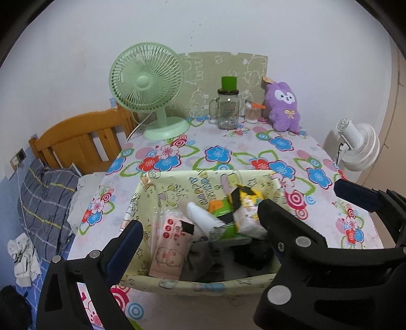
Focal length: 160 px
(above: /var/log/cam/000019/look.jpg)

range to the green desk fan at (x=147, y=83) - 33.5 cm
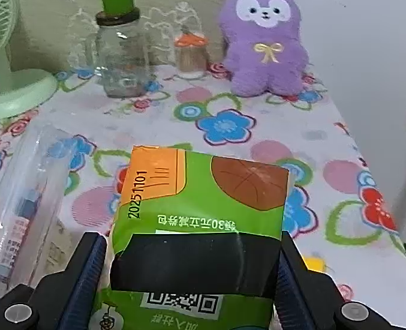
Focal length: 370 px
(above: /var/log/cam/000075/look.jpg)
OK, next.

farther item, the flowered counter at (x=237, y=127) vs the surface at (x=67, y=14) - the surface at (x=67, y=14)
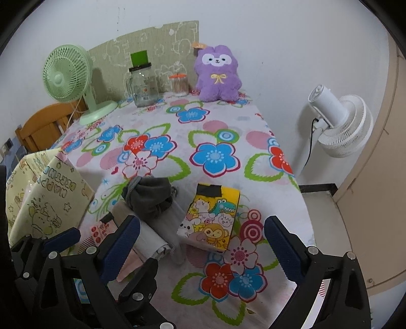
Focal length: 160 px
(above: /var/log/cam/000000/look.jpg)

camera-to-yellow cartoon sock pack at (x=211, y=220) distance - 15.0 cm
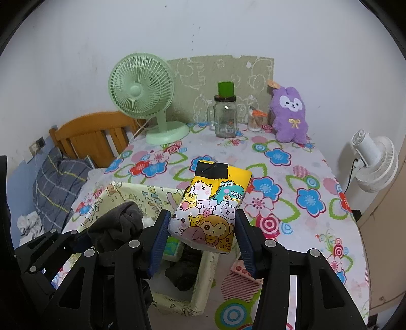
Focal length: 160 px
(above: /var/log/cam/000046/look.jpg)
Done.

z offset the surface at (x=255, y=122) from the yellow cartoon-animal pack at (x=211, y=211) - 41.0 cm
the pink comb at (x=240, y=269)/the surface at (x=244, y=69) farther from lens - the surface at (x=244, y=69)
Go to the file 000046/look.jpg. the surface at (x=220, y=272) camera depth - 20.8 cm
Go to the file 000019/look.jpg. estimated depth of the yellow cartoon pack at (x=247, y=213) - 17.2 cm
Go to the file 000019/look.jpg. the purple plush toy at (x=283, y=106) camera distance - 48.4 cm
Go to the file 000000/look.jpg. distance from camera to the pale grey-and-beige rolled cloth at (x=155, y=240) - 14.7 cm
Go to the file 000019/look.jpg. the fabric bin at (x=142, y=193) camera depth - 20.4 cm
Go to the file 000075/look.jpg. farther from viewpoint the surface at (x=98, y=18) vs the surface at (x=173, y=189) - the surface at (x=98, y=18)
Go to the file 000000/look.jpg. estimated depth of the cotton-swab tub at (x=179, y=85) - 45.2 cm
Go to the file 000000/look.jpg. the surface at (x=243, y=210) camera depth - 18.3 cm
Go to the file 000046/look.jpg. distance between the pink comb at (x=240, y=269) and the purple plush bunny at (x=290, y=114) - 47.6 cm
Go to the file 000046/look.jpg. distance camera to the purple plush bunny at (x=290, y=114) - 43.3 cm
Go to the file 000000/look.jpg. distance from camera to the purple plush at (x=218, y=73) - 38.3 cm
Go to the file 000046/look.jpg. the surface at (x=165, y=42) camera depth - 43.3 cm
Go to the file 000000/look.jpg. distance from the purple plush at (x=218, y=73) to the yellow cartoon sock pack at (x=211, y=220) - 40.9 cm
